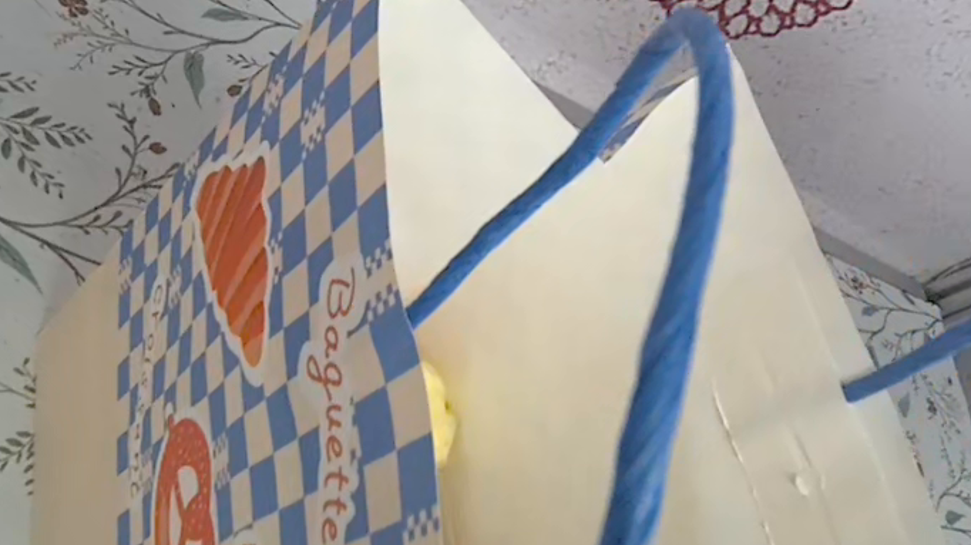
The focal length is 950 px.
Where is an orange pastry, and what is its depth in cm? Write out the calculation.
Pixel: (235, 188)
Opposite edges: (229, 165), (236, 343)
Size in pixels = √((236 - 229)² + (343 - 165)²) = 178 px
Physical size ≈ 4.8 cm
Depth = focal length × physical size / size in pixels = 950 × 4.8 / 178 = 25.6 cm
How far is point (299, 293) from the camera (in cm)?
22.0
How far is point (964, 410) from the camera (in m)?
0.84
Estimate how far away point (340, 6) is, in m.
0.23
